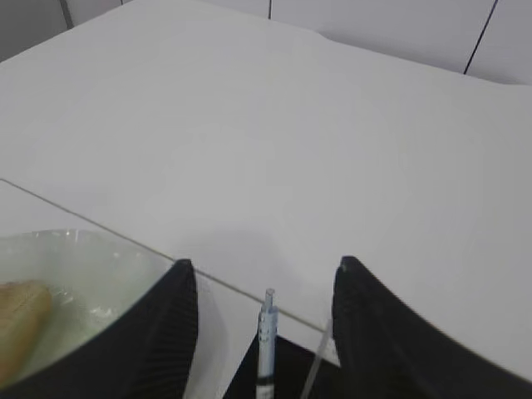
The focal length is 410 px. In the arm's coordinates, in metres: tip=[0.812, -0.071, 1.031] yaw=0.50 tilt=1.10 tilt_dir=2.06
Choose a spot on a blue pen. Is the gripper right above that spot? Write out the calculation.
Blue pen: at (266, 341)
Going straight down, the gripper lands at: (253, 390)
Offset right in the picture ≈ 0.007 m
Offset up in the picture ≈ 0.023 m
Picture right, in the arm's axes = (cos(yaw), sin(yaw)) = (cos(0.50), sin(0.50)) = (0.878, 0.479)
Picture up, in the arm's axes = (-sin(yaw), cos(yaw)) = (-0.479, 0.878)
Move = offset right * picture right + offset up * picture up = 0.007 * (0.878, 0.479) + 0.023 * (-0.479, 0.878) = (-0.005, 0.024) m
Goal = tip + move = (0.812, -0.071) + (-0.005, 0.024) = (0.807, -0.047) m
Length of the move = sqrt((-0.005)^2 + 0.024^2) = 0.025 m
Lined up (within 0.02 m)? 0.025 >= 0.02, so no
